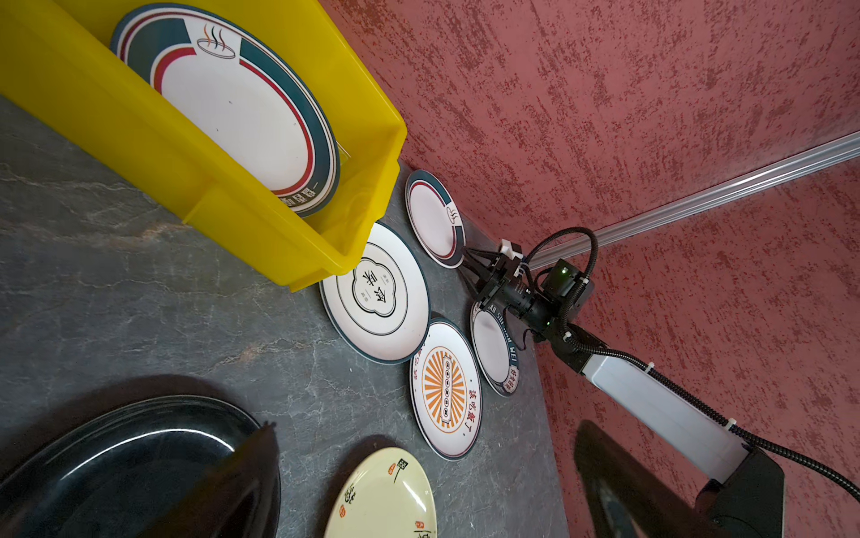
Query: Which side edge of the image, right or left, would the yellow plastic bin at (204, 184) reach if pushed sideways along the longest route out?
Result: right
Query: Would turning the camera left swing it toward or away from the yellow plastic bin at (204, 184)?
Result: toward
